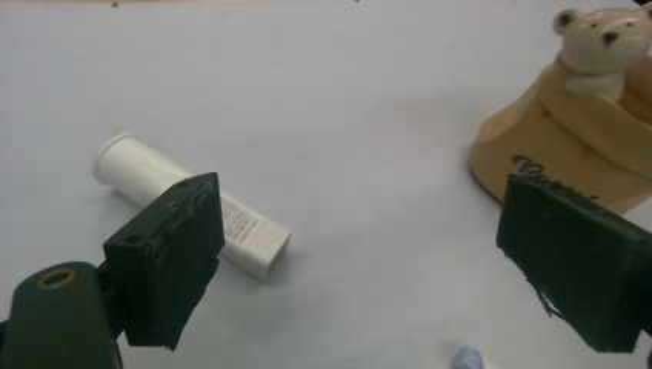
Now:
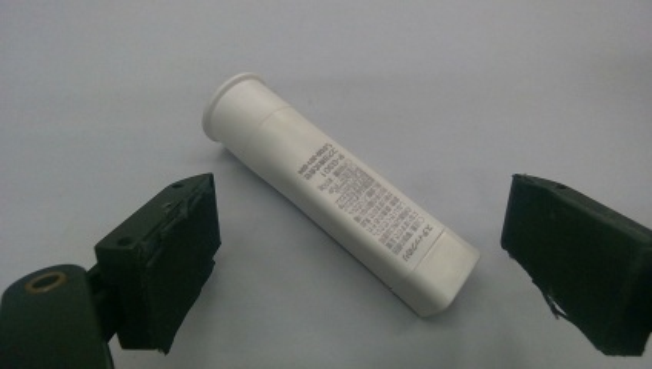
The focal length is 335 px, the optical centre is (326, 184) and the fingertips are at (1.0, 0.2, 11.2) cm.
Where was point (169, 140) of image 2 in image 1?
[65, 189]
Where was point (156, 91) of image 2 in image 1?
[49, 152]
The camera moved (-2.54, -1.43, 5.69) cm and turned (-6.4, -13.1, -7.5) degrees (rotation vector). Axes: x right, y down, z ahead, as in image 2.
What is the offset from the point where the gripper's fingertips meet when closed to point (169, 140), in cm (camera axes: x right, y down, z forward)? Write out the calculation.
Match in image 1: (65, 189)
Lens distortion: small, but there's too little parallax to triangulate reliably
Depth ≈ 12.3 cm
Right of the camera = (x - centre x) * depth / focal length = (169 - 326) * 12.3 / 335 = -5.8 cm
Down from the camera = (y - centre y) * depth / focal length = (140 - 184) * 12.3 / 335 = -1.6 cm
Offset = (right, down, depth) - fingertips = (-5.8, -1.6, 12.3) - (1.0, 0.2, 11.2) = (-6.8, -1.8, 1.1) cm
Would closing now pinch that exact spot? no
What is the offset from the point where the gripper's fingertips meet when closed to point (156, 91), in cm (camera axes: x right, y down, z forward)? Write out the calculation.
Match in image 1: (49, 152)
Lens distortion: small
Corrected for the turn = (49, 152) rotated by (6.4, 13.1, 7.5) degrees = (163, 94)
Disparity in x = 163 - 156 = 7 px, too small to triangulate
Depth ≈ 13.4 cm
Right of the camera = (x - centre x) * depth / focal length = (156 - 326) * 13.4 / 335 = -6.8 cm
Down from the camera = (y - centre y) * depth / focal length = (91 - 184) * 13.4 / 335 = -3.7 cm
Offset = (right, down, depth) - fingertips = (-6.8, -3.7, 13.4) - (1.0, 0.2, 11.2) = (-7.8, -3.9, 2.2) cm
Would closing now pinch that exact spot? no
